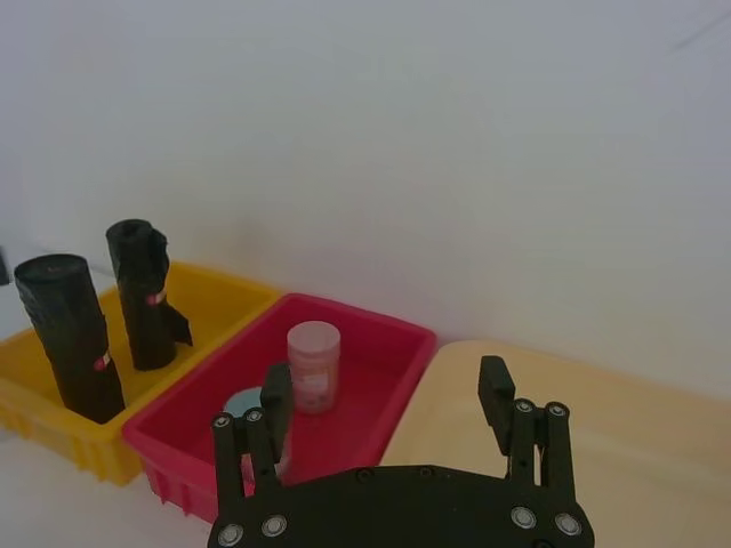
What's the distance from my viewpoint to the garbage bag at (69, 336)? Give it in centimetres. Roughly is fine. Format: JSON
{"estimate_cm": 36}
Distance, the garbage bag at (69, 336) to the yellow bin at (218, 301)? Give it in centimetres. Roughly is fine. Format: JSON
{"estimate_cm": 20}
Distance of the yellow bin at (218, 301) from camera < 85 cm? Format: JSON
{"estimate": true}
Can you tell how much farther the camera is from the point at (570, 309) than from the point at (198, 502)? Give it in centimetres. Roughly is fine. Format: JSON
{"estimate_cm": 8}
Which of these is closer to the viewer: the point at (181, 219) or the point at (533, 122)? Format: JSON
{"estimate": "point at (533, 122)"}
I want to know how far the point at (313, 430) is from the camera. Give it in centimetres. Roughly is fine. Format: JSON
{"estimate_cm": 43}
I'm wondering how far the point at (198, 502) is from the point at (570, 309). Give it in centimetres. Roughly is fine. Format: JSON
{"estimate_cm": 35}
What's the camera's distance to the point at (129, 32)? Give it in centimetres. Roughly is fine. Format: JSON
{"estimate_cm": 48}
